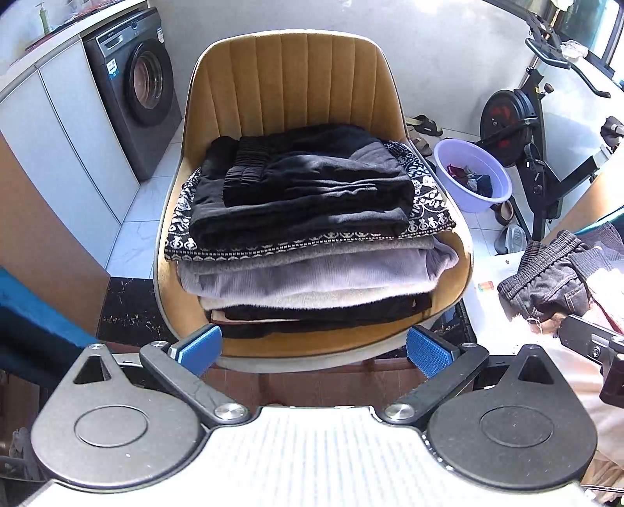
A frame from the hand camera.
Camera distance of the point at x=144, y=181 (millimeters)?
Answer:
1275mm
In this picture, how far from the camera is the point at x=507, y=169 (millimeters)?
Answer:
1365mm
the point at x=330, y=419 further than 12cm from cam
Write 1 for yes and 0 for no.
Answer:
0
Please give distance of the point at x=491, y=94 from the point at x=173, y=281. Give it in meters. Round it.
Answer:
2.03m
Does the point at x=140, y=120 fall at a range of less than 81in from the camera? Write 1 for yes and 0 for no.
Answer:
1
